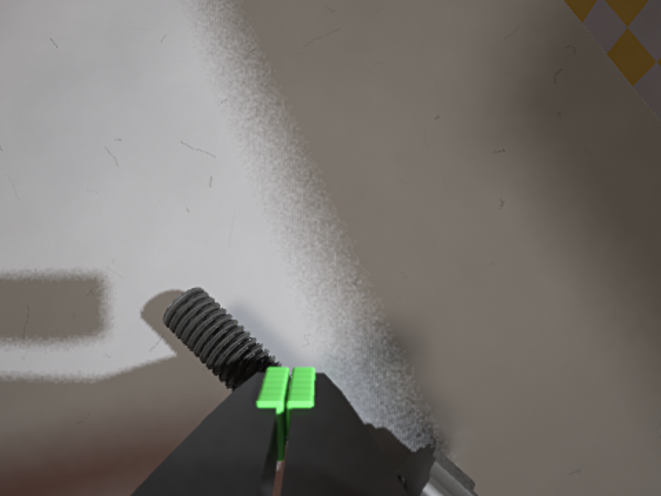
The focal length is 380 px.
I'd like the distance from the camera to the spot at [647, 234].
15.5 centimetres
I'd like the distance from the camera to the bolt seen at [245, 358].
13.1 centimetres
How far does the camera sit from the spot at [439, 408]?
14.8 centimetres
